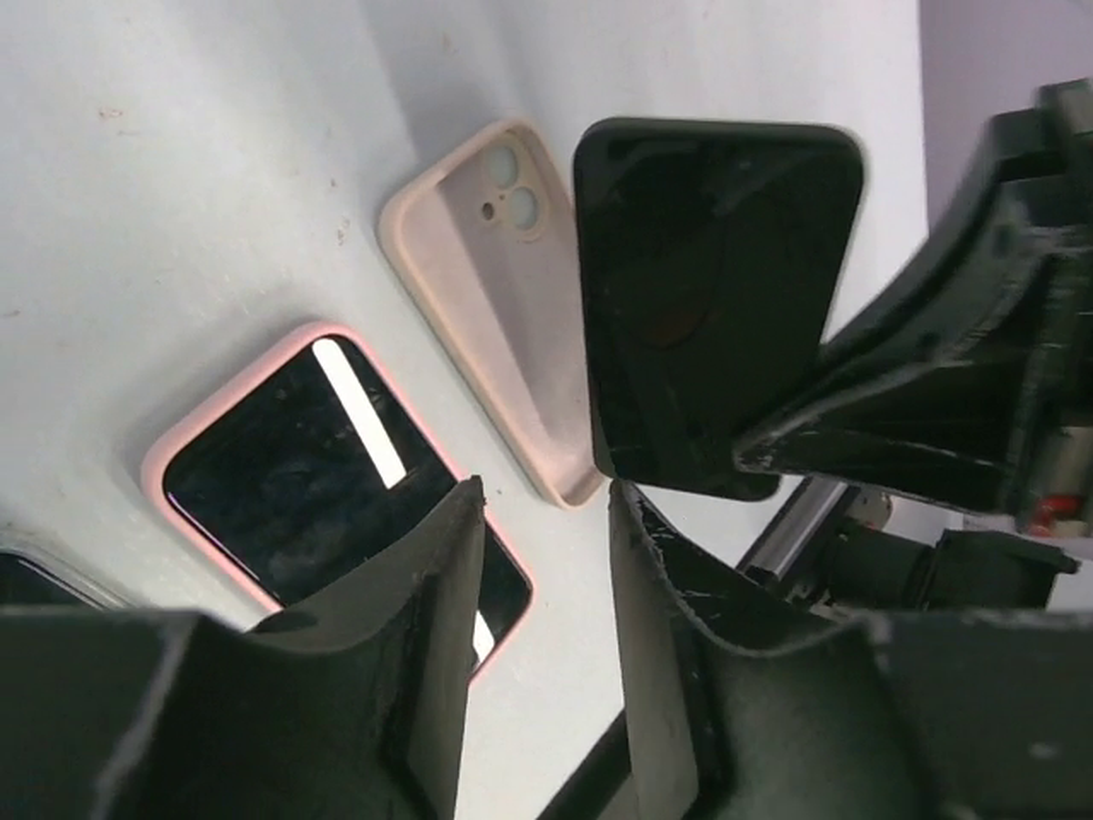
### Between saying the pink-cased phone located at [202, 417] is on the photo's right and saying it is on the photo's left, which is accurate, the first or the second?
The second.

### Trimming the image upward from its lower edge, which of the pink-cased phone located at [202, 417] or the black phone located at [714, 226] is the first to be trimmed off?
The pink-cased phone.

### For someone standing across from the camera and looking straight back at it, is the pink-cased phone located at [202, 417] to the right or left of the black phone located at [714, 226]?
Right.

